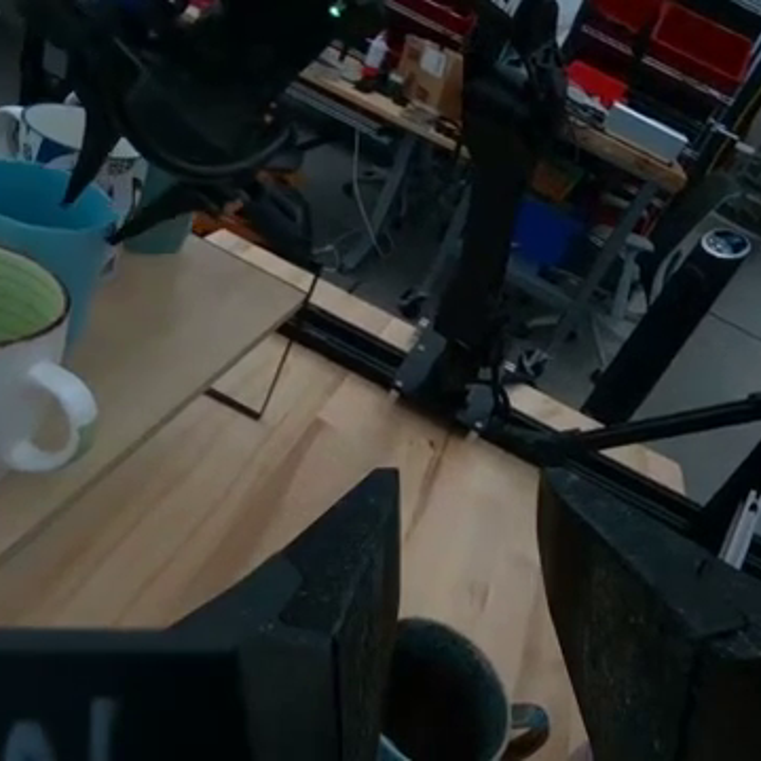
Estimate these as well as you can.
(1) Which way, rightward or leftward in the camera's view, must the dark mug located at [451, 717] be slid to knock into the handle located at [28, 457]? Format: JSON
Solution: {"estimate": "leftward"}
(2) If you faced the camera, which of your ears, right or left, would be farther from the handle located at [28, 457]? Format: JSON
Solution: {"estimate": "left"}
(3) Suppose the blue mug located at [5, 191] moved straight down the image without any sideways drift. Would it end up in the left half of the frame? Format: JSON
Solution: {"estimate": "yes"}
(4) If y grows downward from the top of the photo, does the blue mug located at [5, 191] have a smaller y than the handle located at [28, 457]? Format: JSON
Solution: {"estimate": "yes"}
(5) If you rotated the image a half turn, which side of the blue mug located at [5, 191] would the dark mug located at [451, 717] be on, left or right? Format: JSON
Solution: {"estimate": "left"}
